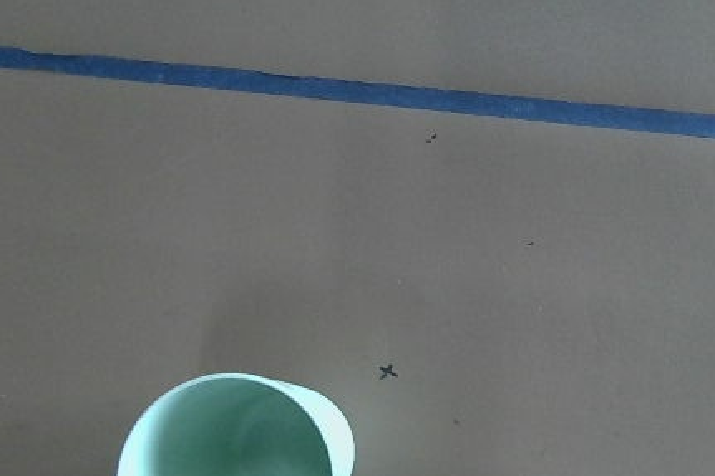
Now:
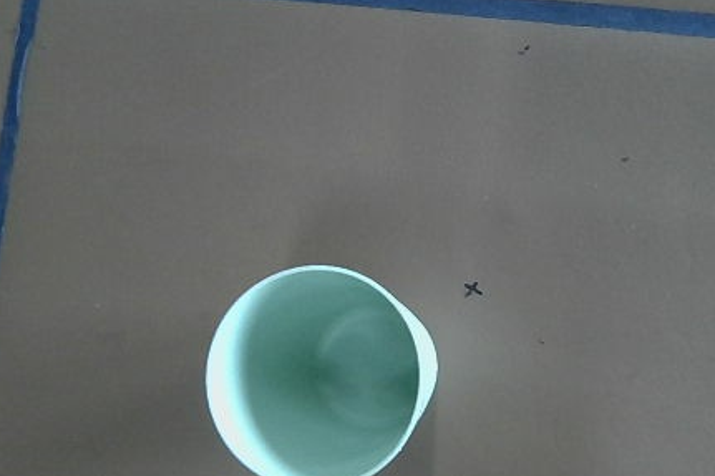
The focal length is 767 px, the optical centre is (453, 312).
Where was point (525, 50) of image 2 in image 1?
[432, 138]
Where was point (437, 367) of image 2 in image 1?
[354, 453]
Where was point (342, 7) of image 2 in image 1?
[251, 94]
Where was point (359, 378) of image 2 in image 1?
[276, 464]
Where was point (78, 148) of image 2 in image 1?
out of view
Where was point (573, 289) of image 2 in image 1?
[485, 369]
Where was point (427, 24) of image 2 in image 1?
[336, 112]
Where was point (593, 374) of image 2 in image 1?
[506, 451]
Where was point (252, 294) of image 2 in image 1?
[161, 404]
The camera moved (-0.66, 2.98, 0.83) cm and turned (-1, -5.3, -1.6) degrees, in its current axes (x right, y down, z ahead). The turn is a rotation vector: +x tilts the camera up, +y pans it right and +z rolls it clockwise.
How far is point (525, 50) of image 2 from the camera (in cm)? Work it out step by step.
In image 1: (432, 138)
Lens distortion: small
With the camera's turn undone = (432, 138) rotated by (1, 5.3, 1.6) degrees = (508, 124)
Parallax in y = 124 - 50 = 74 px
Pixels from centre = 124 - 312 = -188 px
Depth = (focal length * move down - pixels from centre * move ahead) / parallax = (767 * 2.98 - (-188) * 0.83) / 74 = (2285.66 - (-156.04)) / 74 = 2441.7 / 74 = 33.0 cm
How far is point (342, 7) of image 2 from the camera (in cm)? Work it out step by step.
In image 1: (251, 94)
Lens distortion: small
With the camera's turn undone = (251, 94) rotated by (1, 5.3, 1.6) degrees = (331, 79)
Parallax in y = 79 - 7 = 72 px
Pixels from centre = 79 - 312 = -233 px
Depth = (focal length * move down - pixels from centre * move ahead) / parallax = (767 * 2.98 - (-233) * 0.83) / 72 = (2285.66 - (-193.39)) / 72 = 2479.05 / 72 = 34.4 cm
